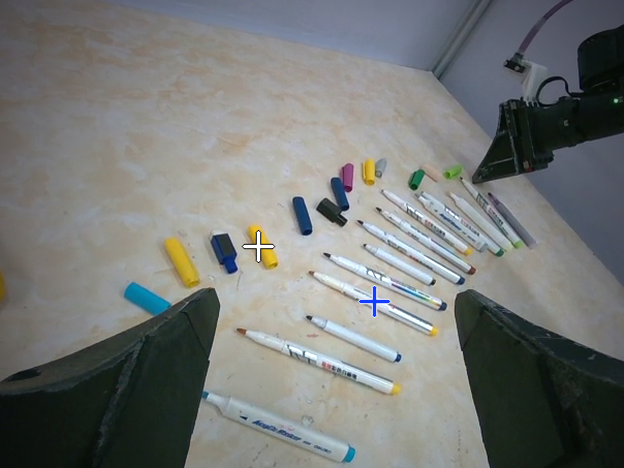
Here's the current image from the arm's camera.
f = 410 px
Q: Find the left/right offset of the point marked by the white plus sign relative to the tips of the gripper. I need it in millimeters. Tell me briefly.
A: Should be 69 mm to the left.
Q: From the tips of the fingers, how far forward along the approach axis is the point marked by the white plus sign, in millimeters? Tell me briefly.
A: 143 mm forward.
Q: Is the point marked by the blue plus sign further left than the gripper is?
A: no
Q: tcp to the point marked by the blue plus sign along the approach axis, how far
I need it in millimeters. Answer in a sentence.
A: I'd say 117 mm.
